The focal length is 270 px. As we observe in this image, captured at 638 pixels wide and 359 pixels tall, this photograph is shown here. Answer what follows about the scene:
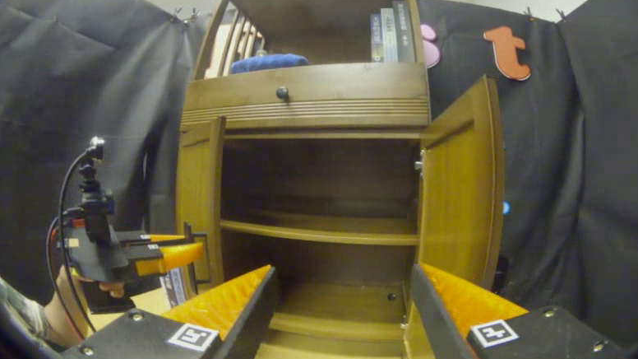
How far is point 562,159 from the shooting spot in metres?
0.676

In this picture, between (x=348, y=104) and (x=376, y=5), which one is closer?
(x=348, y=104)

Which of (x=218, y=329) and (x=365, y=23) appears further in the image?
(x=365, y=23)

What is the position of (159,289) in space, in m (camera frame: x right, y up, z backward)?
(-0.592, -0.463, -0.761)

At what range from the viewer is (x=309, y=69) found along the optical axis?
0.504m

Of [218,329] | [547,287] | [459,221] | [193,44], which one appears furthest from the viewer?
[193,44]

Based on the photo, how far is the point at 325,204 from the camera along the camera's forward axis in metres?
0.893

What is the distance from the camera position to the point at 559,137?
0.681m

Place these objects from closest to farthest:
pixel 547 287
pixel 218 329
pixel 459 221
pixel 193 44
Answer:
1. pixel 218 329
2. pixel 459 221
3. pixel 547 287
4. pixel 193 44

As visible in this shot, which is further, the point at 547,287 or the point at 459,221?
the point at 547,287

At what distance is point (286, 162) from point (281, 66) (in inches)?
16.65

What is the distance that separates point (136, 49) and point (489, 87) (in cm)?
115.8

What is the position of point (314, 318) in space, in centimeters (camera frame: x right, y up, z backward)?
(-2.1, -43.6, -64.1)

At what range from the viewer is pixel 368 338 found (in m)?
0.529

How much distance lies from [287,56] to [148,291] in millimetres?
985

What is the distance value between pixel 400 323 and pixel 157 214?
2.882 ft

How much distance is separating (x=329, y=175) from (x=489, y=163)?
71.3 cm

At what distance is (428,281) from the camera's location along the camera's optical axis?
124 mm

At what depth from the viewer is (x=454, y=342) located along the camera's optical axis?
7.0cm

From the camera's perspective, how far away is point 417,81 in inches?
17.65

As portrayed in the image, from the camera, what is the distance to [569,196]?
66.4cm

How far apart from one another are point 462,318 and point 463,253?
0.538ft

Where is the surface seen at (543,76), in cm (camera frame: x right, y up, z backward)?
(91.1, 46.3, -70.3)
